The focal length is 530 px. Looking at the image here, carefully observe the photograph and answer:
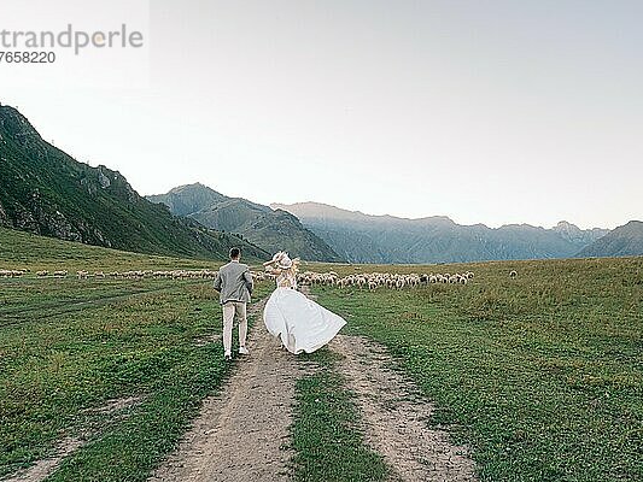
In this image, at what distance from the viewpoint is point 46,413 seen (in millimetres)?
9841

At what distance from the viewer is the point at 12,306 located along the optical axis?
84.6ft

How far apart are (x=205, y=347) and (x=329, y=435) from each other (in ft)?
27.1

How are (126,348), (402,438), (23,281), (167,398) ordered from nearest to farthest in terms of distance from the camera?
(402,438) < (167,398) < (126,348) < (23,281)

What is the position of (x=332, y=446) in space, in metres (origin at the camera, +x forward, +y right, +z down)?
(7.97, 0.16, 3.08)

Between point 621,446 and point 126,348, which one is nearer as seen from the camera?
point 621,446

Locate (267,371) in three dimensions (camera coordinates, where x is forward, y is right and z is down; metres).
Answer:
(12.85, -1.30, 3.15)

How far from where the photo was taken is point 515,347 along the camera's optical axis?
52.6 feet

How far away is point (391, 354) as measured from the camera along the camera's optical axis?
49.5ft

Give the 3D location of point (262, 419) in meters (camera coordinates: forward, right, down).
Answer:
(9.30, -1.03, 3.12)

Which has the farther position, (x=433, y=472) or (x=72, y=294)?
(x=72, y=294)

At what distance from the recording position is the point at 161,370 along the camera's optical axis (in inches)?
517

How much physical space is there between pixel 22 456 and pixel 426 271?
57.6m

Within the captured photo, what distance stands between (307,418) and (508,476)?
354cm

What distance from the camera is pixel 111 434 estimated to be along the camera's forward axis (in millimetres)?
8755

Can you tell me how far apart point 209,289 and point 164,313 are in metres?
12.8

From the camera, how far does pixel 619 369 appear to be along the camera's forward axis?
13163 mm

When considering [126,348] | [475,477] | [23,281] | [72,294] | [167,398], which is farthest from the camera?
[23,281]

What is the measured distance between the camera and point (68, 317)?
2238 centimetres

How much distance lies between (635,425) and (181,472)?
743cm

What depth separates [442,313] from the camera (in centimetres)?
2404

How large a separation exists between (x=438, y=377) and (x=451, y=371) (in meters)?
0.62
